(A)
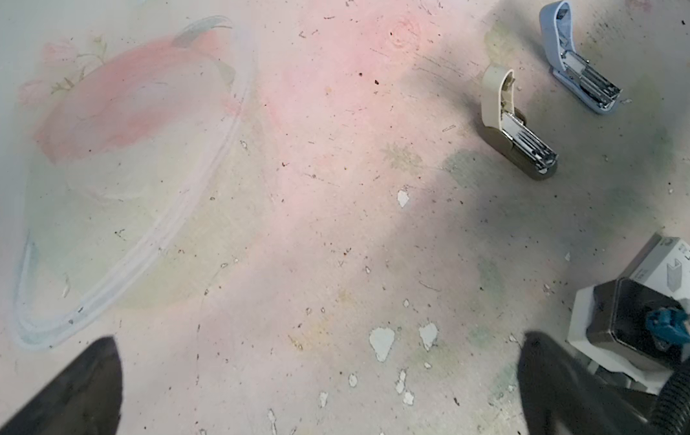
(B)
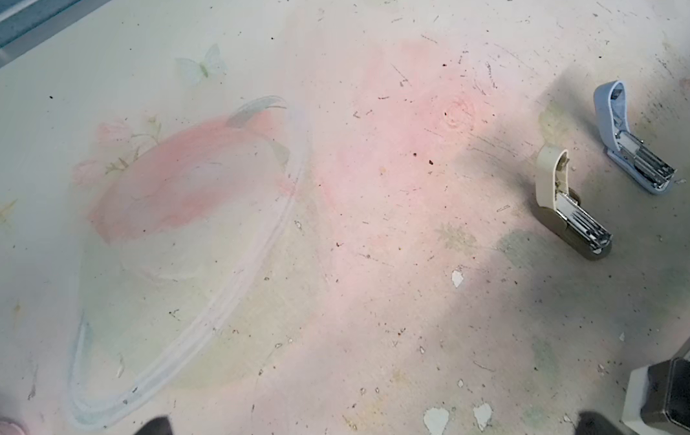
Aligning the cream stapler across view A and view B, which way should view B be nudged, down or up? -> Up.
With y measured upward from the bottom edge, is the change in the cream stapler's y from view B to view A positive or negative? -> Positive.
